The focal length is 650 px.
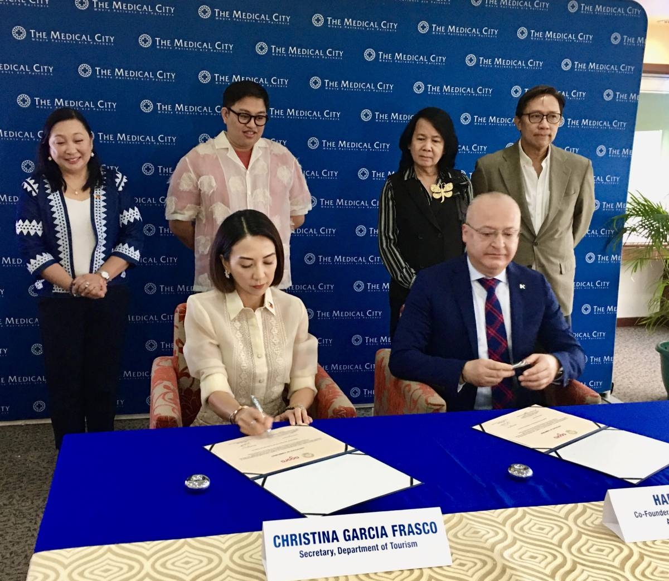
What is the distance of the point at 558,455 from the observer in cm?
142

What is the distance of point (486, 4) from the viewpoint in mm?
3840

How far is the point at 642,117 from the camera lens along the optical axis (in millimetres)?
6070

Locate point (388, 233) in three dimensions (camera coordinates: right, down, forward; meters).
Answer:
(0.26, -0.27, 3.05)

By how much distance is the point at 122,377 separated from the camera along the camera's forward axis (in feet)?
12.4

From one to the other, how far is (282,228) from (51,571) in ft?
7.82

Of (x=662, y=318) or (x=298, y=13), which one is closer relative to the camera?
(x=298, y=13)

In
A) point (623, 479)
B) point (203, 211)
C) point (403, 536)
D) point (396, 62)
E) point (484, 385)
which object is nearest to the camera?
point (403, 536)

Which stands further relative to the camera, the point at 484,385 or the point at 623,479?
the point at 484,385

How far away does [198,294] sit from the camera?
203 cm

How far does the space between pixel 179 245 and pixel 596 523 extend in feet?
9.74

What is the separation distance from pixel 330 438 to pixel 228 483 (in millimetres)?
301

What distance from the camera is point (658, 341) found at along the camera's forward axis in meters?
5.70

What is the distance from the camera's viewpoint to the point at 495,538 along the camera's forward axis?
1108mm

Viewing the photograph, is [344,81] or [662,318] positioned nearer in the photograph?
[344,81]

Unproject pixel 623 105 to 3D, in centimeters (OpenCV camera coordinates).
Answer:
(185, -119, 414)

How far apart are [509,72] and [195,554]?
3629 millimetres

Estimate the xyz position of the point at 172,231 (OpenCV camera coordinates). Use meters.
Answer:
(-0.83, -0.30, 3.33)

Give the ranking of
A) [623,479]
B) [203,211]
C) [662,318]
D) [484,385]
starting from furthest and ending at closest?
[662,318] → [203,211] → [484,385] → [623,479]

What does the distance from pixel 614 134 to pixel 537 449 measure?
3.31m

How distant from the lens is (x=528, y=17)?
12.8 ft

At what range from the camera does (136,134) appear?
356 cm

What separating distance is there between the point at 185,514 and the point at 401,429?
604 millimetres
